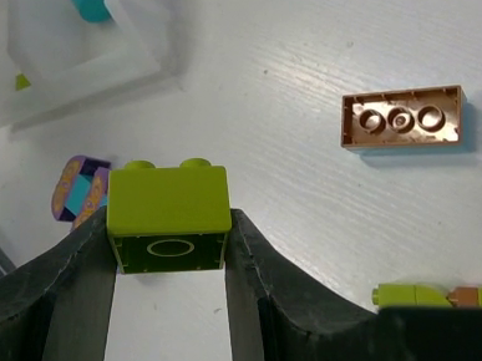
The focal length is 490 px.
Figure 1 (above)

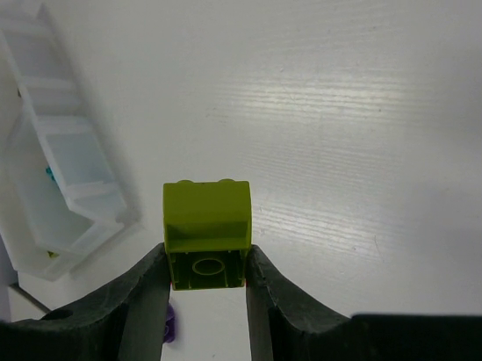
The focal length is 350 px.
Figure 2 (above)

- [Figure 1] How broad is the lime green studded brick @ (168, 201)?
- 3.2 cm
